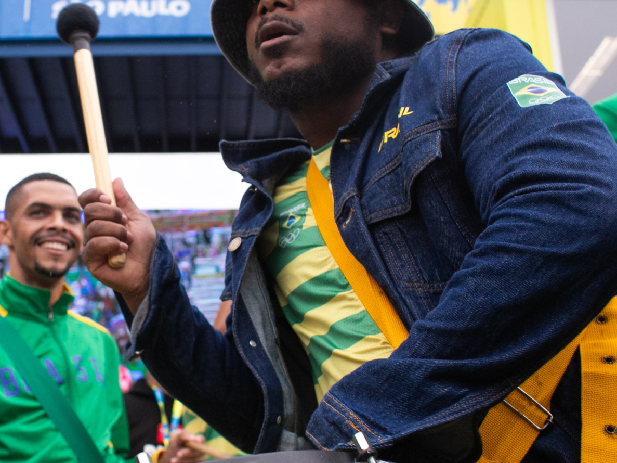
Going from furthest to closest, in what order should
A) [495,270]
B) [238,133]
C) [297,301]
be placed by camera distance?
[238,133] > [297,301] > [495,270]

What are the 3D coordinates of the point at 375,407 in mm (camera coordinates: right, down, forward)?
(96, 262, 1257)

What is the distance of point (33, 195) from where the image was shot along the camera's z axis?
3685 millimetres

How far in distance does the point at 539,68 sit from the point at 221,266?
300 inches

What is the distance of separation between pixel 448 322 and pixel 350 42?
0.85 metres

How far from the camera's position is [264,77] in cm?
189

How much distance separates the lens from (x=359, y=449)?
1.22 m

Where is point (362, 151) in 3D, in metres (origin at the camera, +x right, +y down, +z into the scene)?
(0.10, -0.16, 1.68)

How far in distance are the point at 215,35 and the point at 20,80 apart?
685 centimetres

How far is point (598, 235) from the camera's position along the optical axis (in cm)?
121

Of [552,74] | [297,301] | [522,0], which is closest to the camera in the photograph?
[552,74]

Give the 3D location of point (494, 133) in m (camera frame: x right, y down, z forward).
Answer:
(0.30, -0.16, 1.40)

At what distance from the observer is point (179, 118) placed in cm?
980

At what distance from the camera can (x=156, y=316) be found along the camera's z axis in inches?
65.8

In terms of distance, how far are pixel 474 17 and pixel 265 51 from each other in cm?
393

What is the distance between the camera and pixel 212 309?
325 inches

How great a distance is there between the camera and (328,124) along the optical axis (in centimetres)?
194

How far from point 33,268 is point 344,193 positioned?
7.21ft

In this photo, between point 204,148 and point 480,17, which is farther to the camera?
point 204,148

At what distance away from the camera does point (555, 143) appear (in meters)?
1.31

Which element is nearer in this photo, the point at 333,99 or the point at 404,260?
the point at 404,260

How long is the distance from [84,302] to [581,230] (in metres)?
8.45

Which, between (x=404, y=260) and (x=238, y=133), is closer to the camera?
(x=404, y=260)
